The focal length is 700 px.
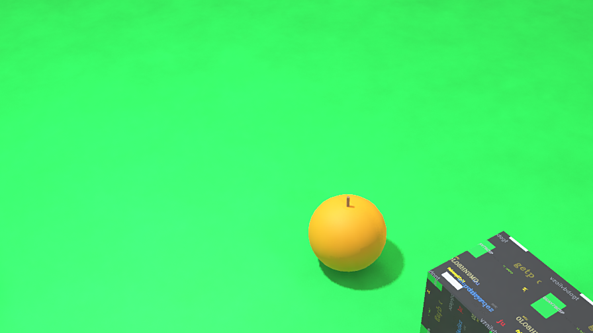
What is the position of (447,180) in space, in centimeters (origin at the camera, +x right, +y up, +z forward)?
(14.9, -1.4, 69.3)

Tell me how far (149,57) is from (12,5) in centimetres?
27.9

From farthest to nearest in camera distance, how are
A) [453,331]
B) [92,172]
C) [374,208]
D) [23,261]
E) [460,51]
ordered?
[460,51]
[92,172]
[23,261]
[374,208]
[453,331]

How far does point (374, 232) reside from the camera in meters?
0.57

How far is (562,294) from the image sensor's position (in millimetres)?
374

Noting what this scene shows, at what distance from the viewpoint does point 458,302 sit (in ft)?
1.23

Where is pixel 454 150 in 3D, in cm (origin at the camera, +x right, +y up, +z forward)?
(16.5, 1.7, 73.1)

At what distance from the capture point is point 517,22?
3.092 feet

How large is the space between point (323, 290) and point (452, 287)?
0.726ft

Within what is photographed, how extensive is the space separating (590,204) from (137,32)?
0.61 meters

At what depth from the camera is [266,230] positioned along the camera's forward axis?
2.121 ft

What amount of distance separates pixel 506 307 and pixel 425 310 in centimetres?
5.5

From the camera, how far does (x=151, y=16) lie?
0.99 meters

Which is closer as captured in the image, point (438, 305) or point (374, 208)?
point (438, 305)

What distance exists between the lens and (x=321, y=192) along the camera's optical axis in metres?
0.69

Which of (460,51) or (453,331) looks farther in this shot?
(460,51)

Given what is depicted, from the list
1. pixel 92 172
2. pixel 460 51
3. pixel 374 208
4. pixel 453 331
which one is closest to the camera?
pixel 453 331

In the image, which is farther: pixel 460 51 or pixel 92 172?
pixel 460 51

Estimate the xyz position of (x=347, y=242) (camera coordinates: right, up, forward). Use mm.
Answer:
(41, -61, 565)

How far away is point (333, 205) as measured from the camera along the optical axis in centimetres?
58.1

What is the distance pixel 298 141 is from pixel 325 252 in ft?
0.66

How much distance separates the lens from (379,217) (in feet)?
1.91

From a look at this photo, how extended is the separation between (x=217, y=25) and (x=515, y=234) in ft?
1.69
